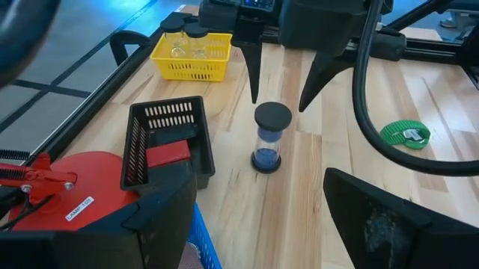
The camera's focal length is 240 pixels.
<question>Lateral offset direction of the small hourglass located at [269, 138] relative to the TCP: left or right? Answer in JSON.</question>
<answer>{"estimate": "right"}</answer>
<question>find the forward offset of the black tray located at [168, 142] from the fingertips along the gripper's pointing direction
Use inches. A rough figure will do. Answer in JSON.</question>
<answer>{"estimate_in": 10}</answer>
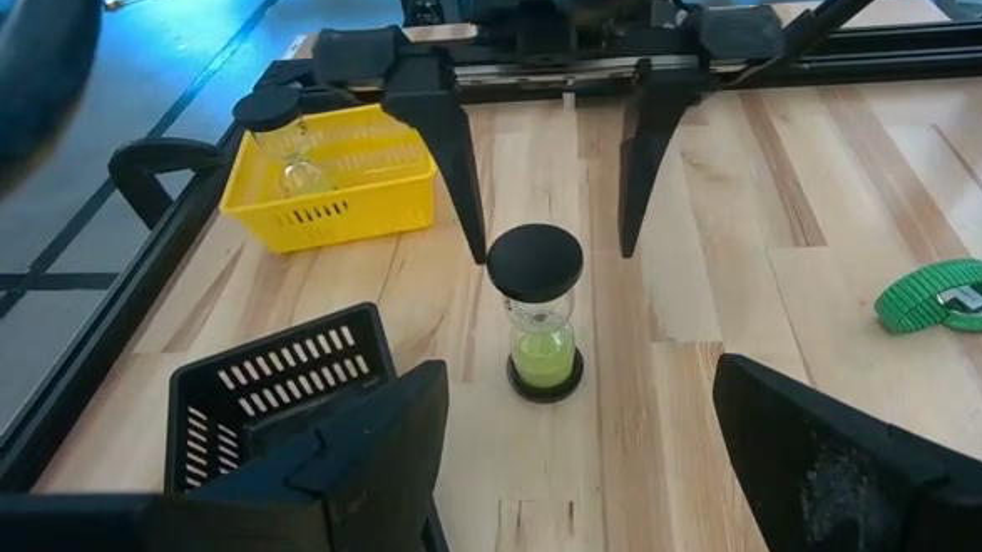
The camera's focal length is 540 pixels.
<question>Lateral offset direction of the green tape measure located at [942, 296] relative to the TCP: left or right? Answer in JSON.</question>
<answer>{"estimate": "right"}</answer>
<question>find the forward offset of the green tape measure located at [942, 296] from the fingertips along the gripper's pointing direction
Use inches. A rough figure will do. Answer in JSON.</question>
<answer>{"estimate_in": 8}</answer>
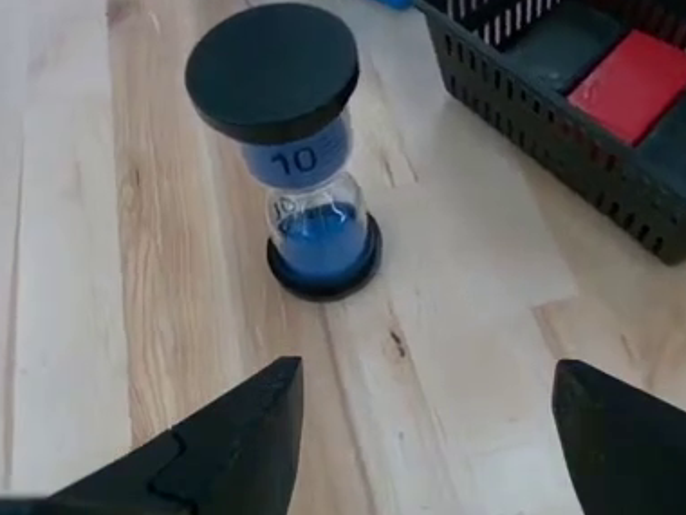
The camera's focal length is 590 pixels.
<question>Lateral offset direction of the red block located at [636, 87] relative to the TCP: left or right? Answer in JSON.</question>
<answer>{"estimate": "right"}</answer>
<question>find the forward offset of the red block located at [636, 87] from the fingertips along the gripper's pointing direction
Use inches. A rough figure will do. Answer in JSON.</question>
<answer>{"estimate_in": 6}</answer>
